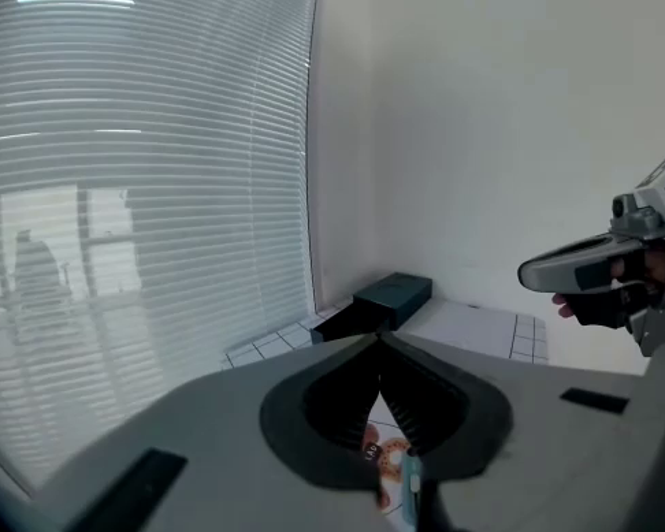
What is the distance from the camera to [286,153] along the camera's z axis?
20.39 inches

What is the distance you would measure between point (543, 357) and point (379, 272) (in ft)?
1.962

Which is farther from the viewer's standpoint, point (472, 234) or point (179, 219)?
point (472, 234)

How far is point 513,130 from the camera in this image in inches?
13.52

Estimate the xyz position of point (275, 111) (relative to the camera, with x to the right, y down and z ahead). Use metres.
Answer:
(-0.169, -0.404, 0.464)

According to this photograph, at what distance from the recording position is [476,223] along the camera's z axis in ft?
1.612

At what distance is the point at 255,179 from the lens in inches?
19.05

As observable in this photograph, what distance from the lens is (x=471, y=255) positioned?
524 millimetres

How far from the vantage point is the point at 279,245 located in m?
0.564

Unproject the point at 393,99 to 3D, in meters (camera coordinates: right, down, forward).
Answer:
(0.201, -0.606, 0.580)

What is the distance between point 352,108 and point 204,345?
833mm

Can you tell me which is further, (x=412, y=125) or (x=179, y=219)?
(x=412, y=125)

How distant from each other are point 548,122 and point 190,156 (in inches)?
34.31

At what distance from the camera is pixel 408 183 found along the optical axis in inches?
24.62

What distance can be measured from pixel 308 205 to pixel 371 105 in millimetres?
499

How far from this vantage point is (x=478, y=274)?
1.707ft

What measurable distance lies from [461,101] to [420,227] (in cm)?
43.0

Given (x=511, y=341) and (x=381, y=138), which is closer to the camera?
(x=511, y=341)

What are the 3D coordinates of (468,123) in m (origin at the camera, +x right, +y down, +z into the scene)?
(0.385, -0.412, 0.428)

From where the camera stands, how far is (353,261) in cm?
72.2

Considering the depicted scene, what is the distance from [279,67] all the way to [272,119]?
16.9 cm
